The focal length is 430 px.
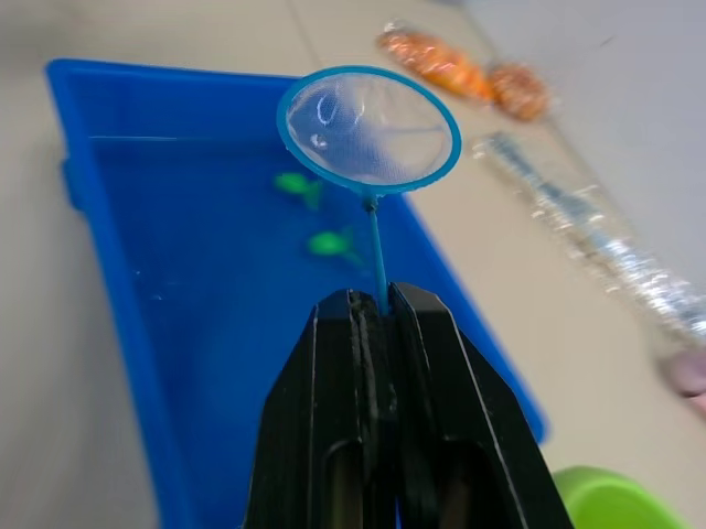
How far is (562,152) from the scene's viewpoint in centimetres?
59.4

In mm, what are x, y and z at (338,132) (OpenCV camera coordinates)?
(-6, -50, 170)

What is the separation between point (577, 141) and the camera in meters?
0.629

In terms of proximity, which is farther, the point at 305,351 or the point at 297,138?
the point at 297,138

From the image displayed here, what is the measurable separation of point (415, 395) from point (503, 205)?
429 mm

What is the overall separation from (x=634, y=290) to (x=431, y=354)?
488 mm

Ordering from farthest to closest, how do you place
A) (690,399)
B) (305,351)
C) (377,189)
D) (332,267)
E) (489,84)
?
1. (489,84)
2. (690,399)
3. (332,267)
4. (377,189)
5. (305,351)

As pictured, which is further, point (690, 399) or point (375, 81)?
point (690, 399)

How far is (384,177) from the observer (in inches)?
6.29

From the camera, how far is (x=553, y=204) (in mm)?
490

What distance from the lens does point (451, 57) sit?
56.4 centimetres

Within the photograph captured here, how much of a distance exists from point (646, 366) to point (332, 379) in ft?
1.457

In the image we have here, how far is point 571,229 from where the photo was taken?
473 millimetres

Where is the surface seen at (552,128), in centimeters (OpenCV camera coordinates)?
(29.0, -19.3, 62.3)

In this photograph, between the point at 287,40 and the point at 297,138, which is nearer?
the point at 297,138

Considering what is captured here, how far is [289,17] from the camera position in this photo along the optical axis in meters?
0.484

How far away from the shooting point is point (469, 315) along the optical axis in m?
0.255

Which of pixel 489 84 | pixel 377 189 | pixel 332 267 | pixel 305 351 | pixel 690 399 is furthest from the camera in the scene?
pixel 489 84

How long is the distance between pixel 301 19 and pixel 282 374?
518 mm

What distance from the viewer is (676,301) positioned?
476mm

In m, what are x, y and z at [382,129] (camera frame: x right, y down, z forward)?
(0.012, -0.053, 0.174)

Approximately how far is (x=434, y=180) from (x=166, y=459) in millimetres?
134
